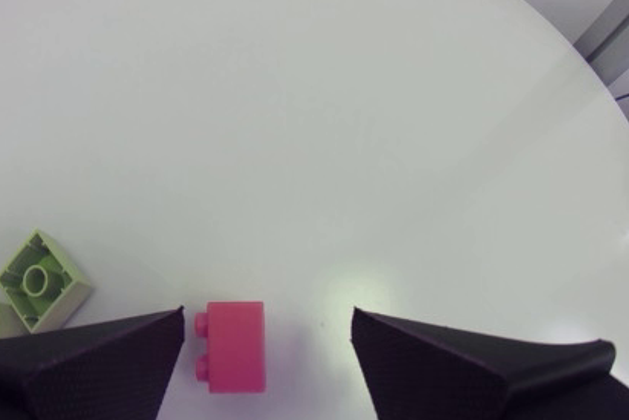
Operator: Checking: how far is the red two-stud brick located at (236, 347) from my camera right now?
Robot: It's 10.9 cm away.
